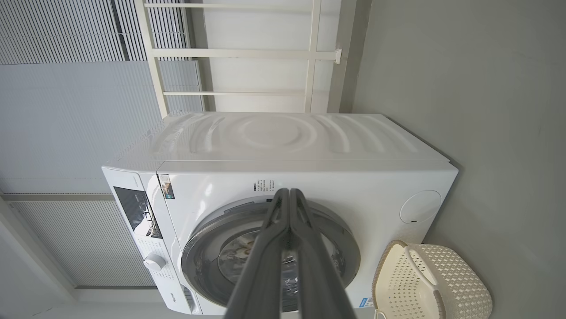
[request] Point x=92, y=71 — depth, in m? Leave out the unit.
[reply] 1.127
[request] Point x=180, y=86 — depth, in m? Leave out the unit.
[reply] 1.113
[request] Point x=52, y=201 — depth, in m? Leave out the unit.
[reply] 1.513
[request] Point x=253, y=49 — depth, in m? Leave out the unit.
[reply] 0.954
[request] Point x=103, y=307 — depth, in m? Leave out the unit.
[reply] 1.899
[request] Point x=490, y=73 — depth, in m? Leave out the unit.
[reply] 0.411
